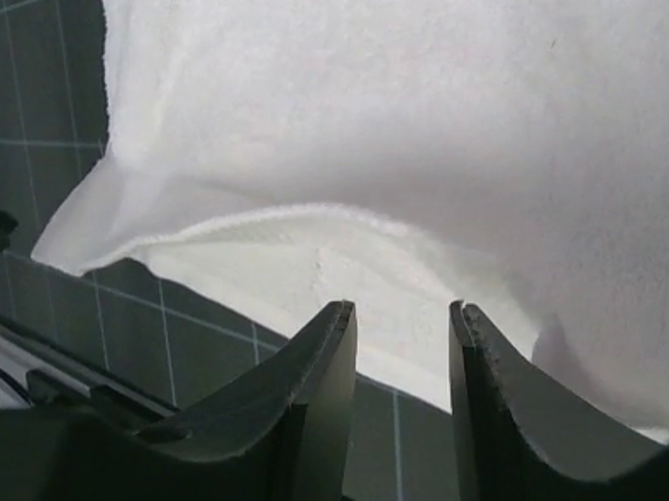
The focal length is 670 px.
Question: is point (552,193) more distant from the lens than point (263,9)
a: Yes
b: No
Answer: b

Question: Estimate the distance that separates point (175,31) and point (153,420).
a: 28 centimeters
b: 51 centimeters
c: 91 centimeters
Answer: a

Question: Report the point-to-point distance between point (263,9) and point (552,193).
a: 17 centimeters
b: 9 centimeters
c: 5 centimeters
d: 3 centimeters
Answer: a

Question: Does point (214,293) appear deeper in the image than point (646,58)?
a: Yes
b: No
Answer: a

Question: If I'm looking through this camera, how far away is point (153,420)?
a: 5 centimeters
b: 11 centimeters
c: 23 centimeters
d: 50 centimeters
Answer: d

Question: From this vantage point, how far off is point (588,330)?
a: 11 centimeters
b: 21 centimeters
c: 41 centimeters
Answer: b

